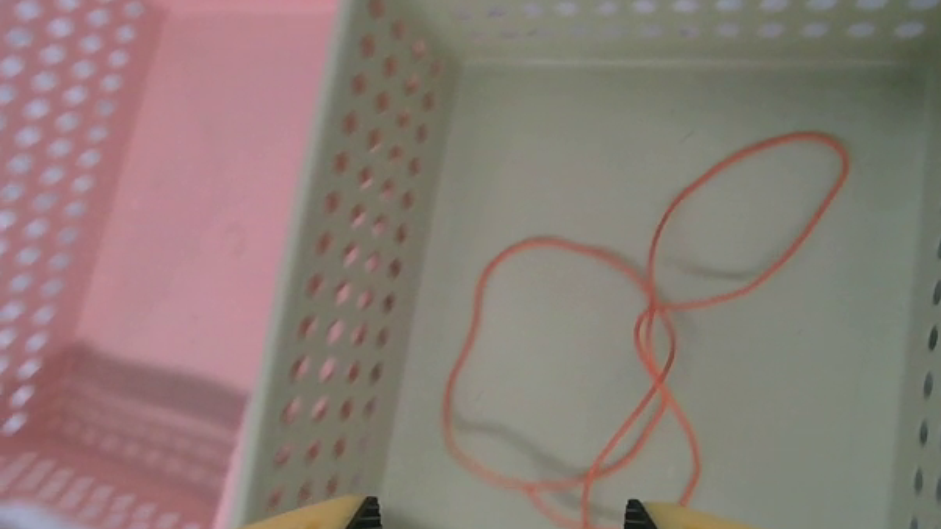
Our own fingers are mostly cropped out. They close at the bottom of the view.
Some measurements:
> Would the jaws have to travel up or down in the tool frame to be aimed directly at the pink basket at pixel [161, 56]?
Up.
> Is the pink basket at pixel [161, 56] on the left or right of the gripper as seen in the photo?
Left.
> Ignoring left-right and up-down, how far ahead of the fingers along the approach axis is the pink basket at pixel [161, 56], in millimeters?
~312 mm.
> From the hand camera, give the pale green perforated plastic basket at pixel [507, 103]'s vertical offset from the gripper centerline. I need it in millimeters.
Up 28 mm.
